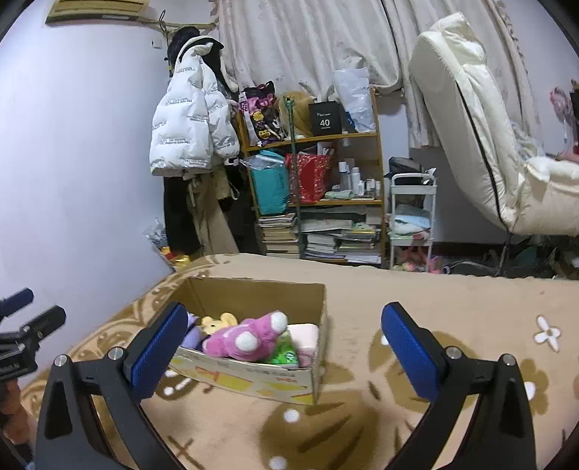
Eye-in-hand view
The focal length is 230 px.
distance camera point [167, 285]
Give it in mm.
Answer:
Approx. 576 mm.
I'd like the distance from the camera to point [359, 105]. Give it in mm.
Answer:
Approx. 900 mm.
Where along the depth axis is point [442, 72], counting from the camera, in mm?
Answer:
Approx. 476 mm.
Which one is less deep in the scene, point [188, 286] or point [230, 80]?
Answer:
Point [188, 286].
